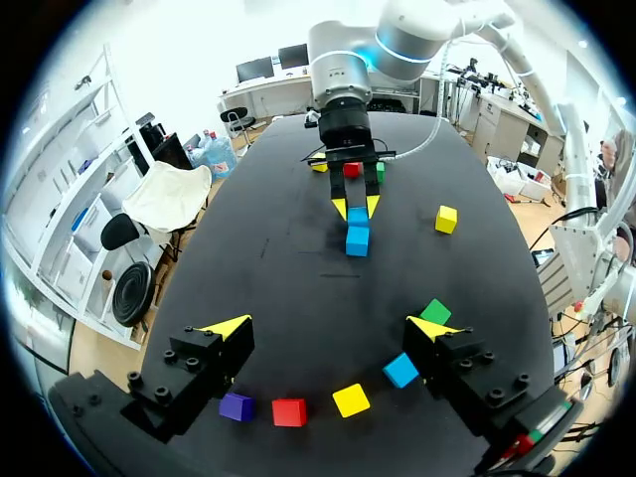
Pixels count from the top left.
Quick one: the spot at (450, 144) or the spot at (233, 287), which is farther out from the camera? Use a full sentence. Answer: In this photo, of the spot at (233, 287) and the spot at (450, 144), the more distant one is the spot at (450, 144).
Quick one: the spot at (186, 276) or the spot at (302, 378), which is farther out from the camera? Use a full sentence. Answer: In this photo, of the spot at (302, 378) and the spot at (186, 276), the more distant one is the spot at (186, 276).
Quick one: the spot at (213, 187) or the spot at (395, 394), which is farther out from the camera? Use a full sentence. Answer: In this photo, of the spot at (395, 394) and the spot at (213, 187), the more distant one is the spot at (213, 187).
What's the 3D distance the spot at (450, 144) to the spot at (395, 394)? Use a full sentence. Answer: The spot at (450, 144) and the spot at (395, 394) are 0.63 meters apart.
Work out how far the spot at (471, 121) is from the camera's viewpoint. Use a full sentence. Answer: The distance from the camera to the spot at (471, 121) is 1.75 meters.
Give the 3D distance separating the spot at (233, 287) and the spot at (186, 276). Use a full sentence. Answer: The distance from the spot at (233, 287) to the spot at (186, 276) is 0.11 meters.
